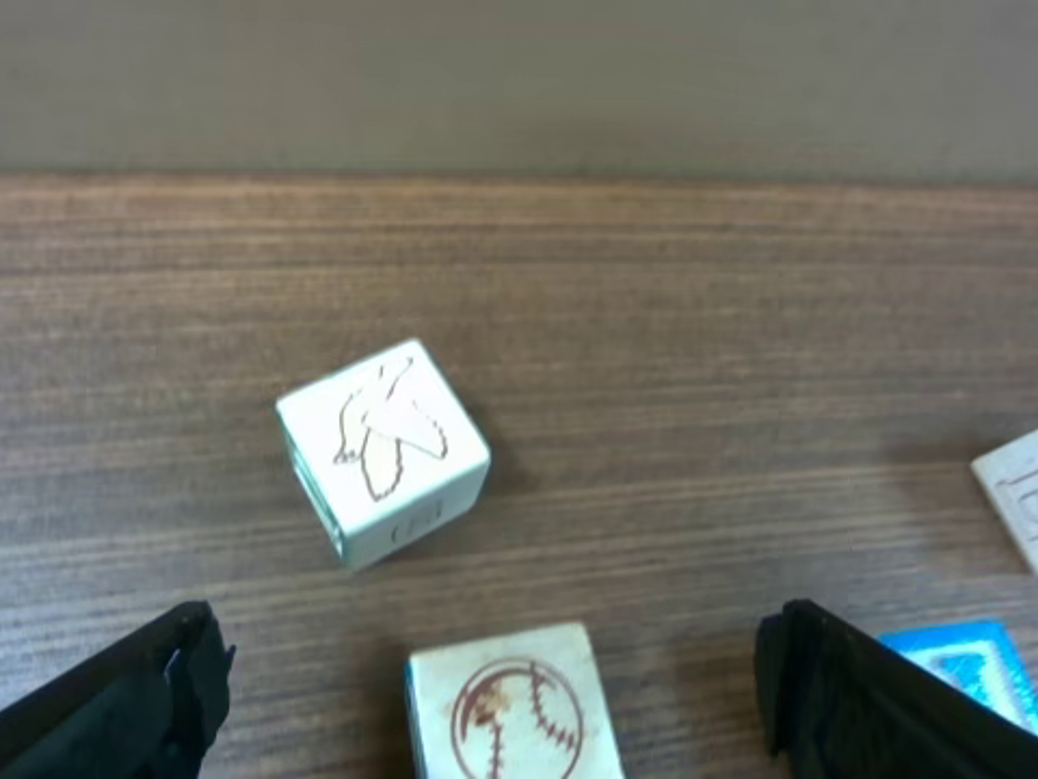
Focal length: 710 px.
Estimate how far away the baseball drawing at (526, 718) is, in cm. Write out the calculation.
Real size ~ 2.1 cm
Opposite edges: (453, 718), (582, 718)
Apparent size = 582 - 453 = 129 px
Distance = focal length * real size / apparent size = 710 * 2.1 / 129 = 11.6 cm
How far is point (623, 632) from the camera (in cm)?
15.3
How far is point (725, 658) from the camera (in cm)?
15.3
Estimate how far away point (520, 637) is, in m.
0.12
